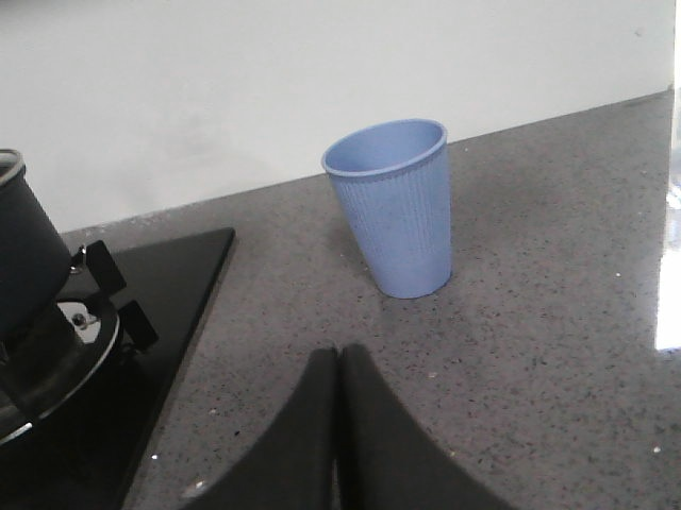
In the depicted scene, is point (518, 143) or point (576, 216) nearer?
point (576, 216)

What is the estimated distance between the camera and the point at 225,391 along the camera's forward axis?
336 millimetres

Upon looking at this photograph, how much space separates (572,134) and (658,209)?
154mm

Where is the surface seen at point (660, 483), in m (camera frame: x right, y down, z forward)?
(0.133, 0.102, 0.221)

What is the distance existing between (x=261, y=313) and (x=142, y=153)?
30.6cm

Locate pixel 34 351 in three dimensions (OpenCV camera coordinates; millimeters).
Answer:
(-216, 75, 367)

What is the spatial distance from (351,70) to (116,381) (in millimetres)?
368

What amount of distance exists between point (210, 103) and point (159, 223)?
0.15m

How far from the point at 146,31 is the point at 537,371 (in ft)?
1.59

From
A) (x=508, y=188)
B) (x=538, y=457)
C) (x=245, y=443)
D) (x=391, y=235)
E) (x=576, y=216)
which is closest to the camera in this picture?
(x=538, y=457)

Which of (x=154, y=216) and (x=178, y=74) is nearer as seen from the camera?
(x=178, y=74)

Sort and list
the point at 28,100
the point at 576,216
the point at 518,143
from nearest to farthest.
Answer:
the point at 576,216, the point at 518,143, the point at 28,100

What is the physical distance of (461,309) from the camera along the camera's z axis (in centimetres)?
34.1

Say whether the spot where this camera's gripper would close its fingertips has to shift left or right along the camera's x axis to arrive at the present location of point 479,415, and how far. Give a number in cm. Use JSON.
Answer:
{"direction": "right", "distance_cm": 6.9}

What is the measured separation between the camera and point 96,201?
2.075 ft

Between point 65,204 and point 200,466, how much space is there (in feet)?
1.52

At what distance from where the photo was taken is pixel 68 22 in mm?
530

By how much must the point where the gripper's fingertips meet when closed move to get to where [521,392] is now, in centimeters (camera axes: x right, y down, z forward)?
(9.3, 4.7, 15.9)

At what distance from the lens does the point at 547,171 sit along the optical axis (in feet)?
1.54

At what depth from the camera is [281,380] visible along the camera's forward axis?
330 millimetres

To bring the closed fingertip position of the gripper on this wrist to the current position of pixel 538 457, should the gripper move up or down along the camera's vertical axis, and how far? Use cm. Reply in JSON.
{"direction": "down", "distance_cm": 6.8}

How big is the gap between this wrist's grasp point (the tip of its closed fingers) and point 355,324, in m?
0.24

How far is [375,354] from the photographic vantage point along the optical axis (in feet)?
1.07

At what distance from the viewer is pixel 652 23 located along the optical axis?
19.93 inches

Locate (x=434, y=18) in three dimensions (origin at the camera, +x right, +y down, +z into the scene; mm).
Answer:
(89, -222, 515)

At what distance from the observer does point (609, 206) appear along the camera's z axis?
400 millimetres
